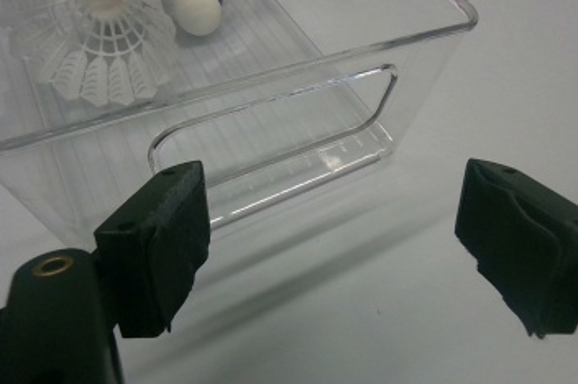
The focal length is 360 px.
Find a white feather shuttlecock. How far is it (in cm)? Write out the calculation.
Location: (97, 46)
Edges: (13, 53), (176, 53)
Span in the image = 176 − 13 = 163 px
True span ≈ 8.2 cm
Depth = focal length × true span / span in the image = 360 × 8.2 / 163 = 18.1 cm
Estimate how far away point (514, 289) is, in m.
0.083
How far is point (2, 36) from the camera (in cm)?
18.9
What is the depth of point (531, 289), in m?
0.078
